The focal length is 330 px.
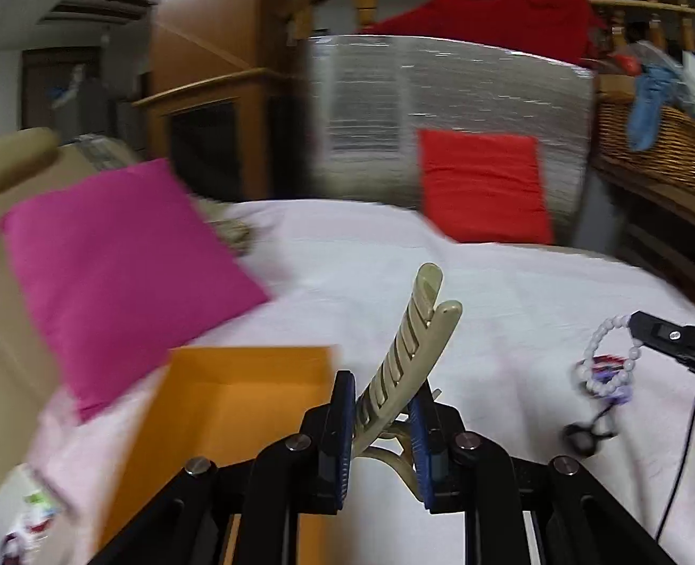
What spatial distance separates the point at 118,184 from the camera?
0.434 metres

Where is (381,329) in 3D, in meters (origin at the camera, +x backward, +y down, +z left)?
(-0.456, 0.067, -0.047)

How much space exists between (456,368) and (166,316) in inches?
15.71

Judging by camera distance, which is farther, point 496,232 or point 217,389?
point 496,232

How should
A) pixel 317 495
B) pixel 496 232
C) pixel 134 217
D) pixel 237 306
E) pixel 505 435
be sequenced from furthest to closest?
1. pixel 496 232
2. pixel 237 306
3. pixel 134 217
4. pixel 505 435
5. pixel 317 495

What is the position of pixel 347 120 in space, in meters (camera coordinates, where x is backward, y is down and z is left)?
(-0.985, -0.534, 0.009)

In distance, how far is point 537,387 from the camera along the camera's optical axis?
1.106 ft

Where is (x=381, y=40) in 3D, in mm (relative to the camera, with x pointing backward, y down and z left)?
(-816, -758, -87)

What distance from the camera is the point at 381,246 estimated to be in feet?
2.137

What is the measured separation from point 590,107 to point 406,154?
697 millimetres

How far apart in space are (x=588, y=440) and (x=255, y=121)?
98.4cm

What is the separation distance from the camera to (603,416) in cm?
27.5

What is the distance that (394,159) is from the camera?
1.032 metres

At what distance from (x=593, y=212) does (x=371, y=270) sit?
3.333 feet

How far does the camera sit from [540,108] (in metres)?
0.838

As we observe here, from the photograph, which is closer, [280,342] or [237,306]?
[280,342]

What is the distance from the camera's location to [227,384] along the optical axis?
375 millimetres

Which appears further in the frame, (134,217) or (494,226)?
(494,226)

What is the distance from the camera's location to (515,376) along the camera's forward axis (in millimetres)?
356

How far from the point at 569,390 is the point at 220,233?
640 mm

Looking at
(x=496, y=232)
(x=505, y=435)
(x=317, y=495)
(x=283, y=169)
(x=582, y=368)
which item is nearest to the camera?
(x=317, y=495)

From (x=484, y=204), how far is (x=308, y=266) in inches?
21.14

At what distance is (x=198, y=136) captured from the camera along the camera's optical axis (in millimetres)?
852
